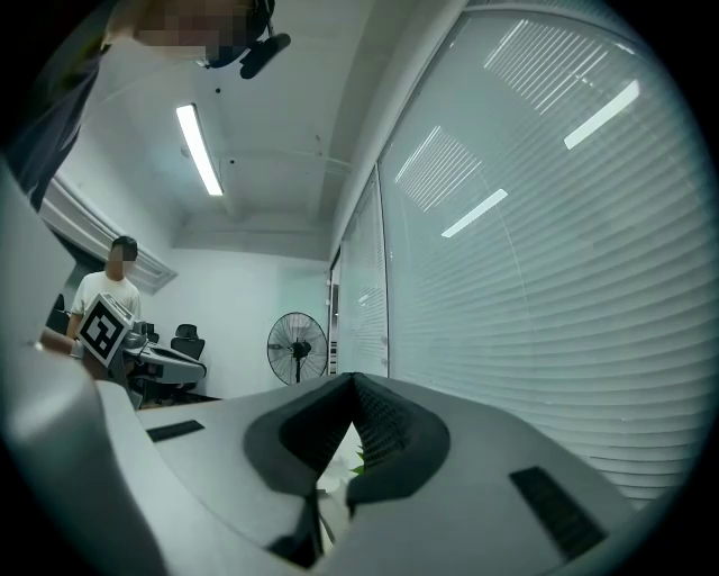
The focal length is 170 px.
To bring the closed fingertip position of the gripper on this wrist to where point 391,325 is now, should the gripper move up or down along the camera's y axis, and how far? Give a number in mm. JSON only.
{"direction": "down", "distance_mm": 113}

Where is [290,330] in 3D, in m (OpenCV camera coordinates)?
(-0.716, 0.447, 1.695)

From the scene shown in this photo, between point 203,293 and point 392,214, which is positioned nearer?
point 392,214

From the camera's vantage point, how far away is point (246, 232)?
2611mm

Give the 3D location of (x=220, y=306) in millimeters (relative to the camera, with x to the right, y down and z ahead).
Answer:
(-2139, 290, 2208)

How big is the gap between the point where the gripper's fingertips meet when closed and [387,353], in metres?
0.660

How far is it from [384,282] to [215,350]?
2.769 meters

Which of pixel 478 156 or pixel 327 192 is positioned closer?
pixel 478 156

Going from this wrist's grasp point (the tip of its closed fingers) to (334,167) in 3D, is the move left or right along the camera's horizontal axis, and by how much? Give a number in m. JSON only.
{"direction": "left", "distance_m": 0.304}

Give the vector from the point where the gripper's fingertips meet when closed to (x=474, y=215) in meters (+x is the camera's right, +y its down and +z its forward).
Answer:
(0.306, -0.239, 0.258)

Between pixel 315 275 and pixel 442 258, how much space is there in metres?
2.494

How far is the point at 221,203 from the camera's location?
2389 mm

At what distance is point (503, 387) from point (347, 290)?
1380 mm

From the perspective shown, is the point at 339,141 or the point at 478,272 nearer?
the point at 478,272

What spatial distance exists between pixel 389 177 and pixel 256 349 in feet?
8.765

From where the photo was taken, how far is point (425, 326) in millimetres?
520

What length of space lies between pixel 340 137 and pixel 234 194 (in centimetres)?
198.0

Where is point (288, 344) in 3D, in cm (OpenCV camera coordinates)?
(-74.2, 60.4, 167.4)

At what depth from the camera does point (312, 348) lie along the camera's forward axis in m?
1.701

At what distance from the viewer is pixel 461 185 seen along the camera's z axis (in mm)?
402

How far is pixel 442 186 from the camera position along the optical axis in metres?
0.479

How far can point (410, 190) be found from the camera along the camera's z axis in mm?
663

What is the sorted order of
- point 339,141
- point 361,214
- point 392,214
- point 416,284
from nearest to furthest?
1. point 416,284
2. point 392,214
3. point 361,214
4. point 339,141

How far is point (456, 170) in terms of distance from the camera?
41.2 cm

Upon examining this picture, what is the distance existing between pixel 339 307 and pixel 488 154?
1.685m

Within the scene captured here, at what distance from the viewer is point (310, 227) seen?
2986mm

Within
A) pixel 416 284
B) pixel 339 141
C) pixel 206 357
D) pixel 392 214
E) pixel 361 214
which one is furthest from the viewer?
pixel 206 357
